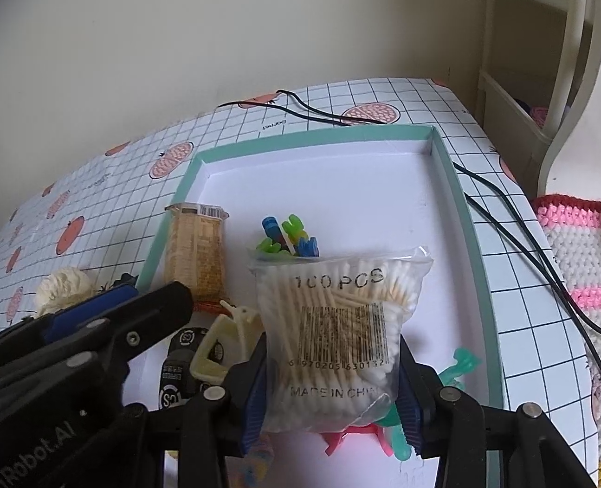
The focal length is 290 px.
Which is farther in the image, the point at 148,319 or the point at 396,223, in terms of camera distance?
the point at 396,223

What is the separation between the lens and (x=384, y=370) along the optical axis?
0.087m

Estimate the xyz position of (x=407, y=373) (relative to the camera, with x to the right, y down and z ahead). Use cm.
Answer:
(3.4, 4.2, 8.2)

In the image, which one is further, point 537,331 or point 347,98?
point 347,98

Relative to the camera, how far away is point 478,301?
13.6 centimetres

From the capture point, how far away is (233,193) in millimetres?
259

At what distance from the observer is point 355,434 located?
0.126 meters

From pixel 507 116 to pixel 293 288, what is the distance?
39.0 centimetres

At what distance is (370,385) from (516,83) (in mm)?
520

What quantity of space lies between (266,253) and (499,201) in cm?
19.3

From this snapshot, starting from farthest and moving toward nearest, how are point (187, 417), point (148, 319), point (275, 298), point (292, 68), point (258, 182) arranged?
point (292, 68)
point (258, 182)
point (275, 298)
point (148, 319)
point (187, 417)

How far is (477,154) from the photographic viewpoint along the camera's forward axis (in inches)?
9.10

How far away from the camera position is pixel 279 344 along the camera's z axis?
0.103 meters

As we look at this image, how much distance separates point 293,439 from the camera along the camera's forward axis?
0.131 metres

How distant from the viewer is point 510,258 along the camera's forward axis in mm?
164

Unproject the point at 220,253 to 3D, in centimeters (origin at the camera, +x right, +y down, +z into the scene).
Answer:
(-5.8, 0.6, 19.9)

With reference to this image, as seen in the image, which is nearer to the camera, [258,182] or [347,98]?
[258,182]

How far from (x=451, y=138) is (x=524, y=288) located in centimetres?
17.4

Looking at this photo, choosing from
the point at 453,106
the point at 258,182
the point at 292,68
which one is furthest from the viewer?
the point at 292,68

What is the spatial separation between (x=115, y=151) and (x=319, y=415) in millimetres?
552

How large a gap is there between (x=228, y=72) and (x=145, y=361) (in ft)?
1.385

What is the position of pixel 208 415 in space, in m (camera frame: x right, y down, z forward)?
(-0.026, 0.045, 0.064)

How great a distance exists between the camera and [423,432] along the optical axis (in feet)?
0.195
